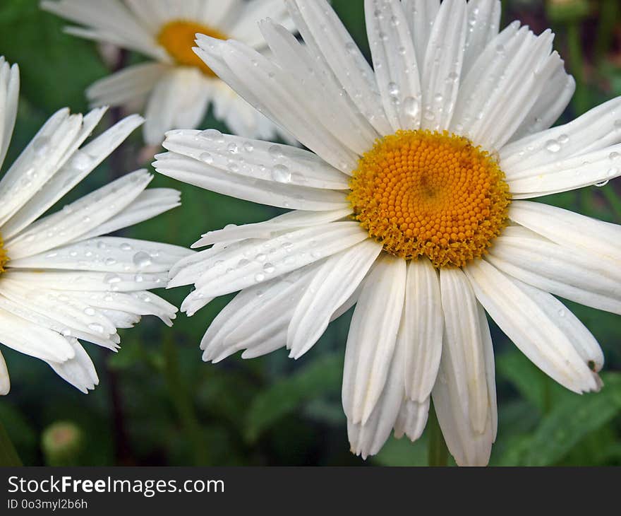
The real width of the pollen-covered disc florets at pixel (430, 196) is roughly 2.6 cm.
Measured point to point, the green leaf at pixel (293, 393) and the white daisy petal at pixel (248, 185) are 8.3 cm apart.
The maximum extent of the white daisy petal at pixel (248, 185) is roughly 3.2 cm.
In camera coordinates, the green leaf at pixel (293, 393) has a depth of 27.0 cm.
